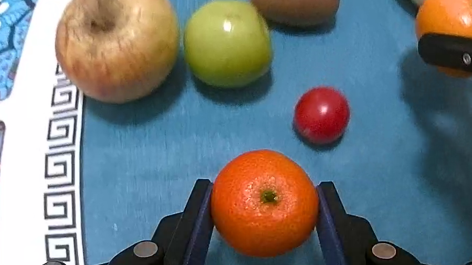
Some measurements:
Query: Does the red tomato at [321, 114] measure less than 1 centimetre from side to side? Reply YES or NO.
Result: NO
Query: Guess how far the blue cloth at [458, 178] is from the lens. A rough figure will do. Say it as you would aloud.
Result: Nineteen centimetres
Query: Estimate the true distance between the blue cloth at [458, 178] and the green apple at [225, 35]. A rough figure will do. Say it as you would aloud.
Result: Seventeen centimetres
